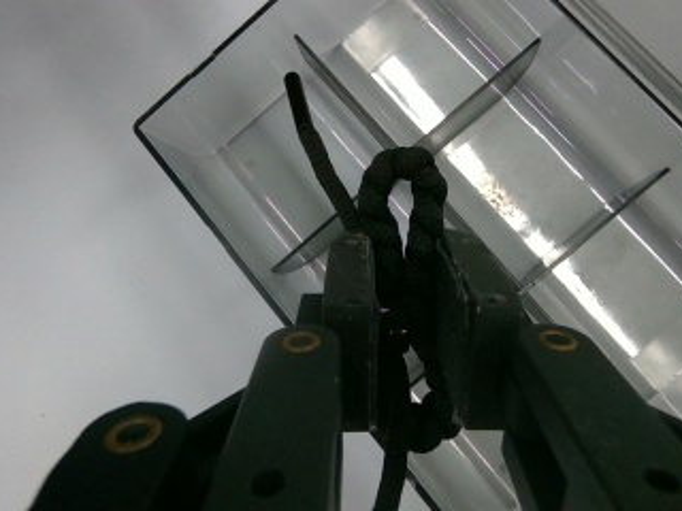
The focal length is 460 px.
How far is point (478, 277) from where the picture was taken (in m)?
0.075

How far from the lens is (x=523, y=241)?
0.538ft

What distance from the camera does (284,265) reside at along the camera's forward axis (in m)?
0.172

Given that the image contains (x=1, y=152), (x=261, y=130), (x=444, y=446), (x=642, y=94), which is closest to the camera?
(x=642, y=94)

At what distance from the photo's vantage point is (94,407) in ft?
0.652

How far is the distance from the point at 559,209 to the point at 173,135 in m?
0.139

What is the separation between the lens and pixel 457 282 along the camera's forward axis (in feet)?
0.250

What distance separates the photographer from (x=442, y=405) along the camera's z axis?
8.4cm

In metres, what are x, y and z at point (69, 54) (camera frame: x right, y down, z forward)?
(-0.118, -0.088, 0.211)

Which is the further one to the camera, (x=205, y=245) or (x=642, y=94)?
(x=205, y=245)

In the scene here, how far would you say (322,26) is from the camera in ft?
0.615

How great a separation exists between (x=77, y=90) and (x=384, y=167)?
182mm

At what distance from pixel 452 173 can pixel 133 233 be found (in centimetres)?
13.3

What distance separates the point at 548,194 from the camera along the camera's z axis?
16.3 cm

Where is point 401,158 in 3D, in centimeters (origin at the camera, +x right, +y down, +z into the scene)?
(1.1, -1.8, 8.5)

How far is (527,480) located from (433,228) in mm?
45

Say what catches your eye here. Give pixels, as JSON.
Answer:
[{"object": "black cord", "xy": [401, 228]}]

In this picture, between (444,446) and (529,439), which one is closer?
(529,439)
